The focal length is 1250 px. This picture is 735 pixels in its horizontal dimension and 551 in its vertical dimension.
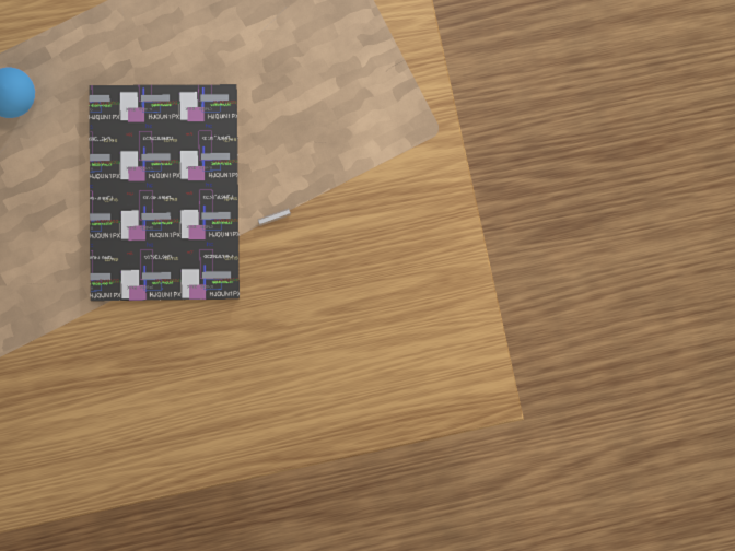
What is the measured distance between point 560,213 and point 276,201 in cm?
78.6

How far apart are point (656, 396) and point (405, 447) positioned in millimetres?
427

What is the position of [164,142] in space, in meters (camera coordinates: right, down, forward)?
(-0.232, -0.152, 1.424)

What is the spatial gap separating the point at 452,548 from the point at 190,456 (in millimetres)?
762

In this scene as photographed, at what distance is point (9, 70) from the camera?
1.379 meters

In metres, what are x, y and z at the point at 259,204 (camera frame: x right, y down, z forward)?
(-0.124, -0.081, 1.439)

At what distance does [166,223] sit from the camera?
1.419 meters

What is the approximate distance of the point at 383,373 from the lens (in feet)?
4.725

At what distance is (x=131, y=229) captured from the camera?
55.74 inches

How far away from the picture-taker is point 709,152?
2.126 meters

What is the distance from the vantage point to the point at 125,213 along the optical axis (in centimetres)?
141.6

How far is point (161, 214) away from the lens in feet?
4.657

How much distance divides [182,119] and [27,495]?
0.461 meters

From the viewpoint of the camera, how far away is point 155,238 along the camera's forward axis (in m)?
1.417
